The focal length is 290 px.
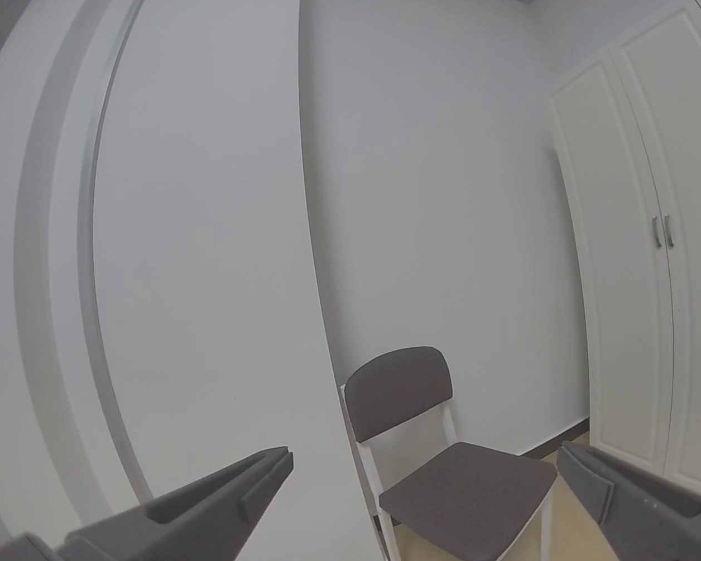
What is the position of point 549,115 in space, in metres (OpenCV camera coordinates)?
(0.815, -0.755, 0.976)

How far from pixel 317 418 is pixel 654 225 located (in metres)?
1.204

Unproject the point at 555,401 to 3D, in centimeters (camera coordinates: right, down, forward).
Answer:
(100.2, 60.0, 112.0)

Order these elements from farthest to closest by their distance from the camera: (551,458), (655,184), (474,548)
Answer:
(551,458) > (655,184) > (474,548)

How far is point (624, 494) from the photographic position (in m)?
0.034

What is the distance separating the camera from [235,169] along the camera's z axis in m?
0.752

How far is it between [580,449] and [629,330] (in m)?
1.166

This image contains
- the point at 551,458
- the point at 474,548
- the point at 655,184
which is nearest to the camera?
the point at 474,548

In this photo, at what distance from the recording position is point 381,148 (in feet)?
3.642

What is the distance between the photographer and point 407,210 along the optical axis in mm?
1101

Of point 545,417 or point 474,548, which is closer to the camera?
point 474,548

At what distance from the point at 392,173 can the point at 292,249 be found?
22.68 inches

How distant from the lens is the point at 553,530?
64.5cm

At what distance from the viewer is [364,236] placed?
1070 mm

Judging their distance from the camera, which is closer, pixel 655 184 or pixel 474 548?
pixel 474 548

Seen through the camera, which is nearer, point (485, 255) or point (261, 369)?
point (261, 369)

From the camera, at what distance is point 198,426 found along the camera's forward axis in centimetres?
68.7

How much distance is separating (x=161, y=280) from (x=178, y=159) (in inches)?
12.67

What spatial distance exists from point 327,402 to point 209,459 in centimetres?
36.9

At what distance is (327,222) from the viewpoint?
3.472 ft

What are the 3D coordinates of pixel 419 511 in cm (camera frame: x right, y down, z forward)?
(14.2, 56.1, 56.0)

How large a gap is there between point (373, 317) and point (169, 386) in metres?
0.679

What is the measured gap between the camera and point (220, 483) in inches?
2.72
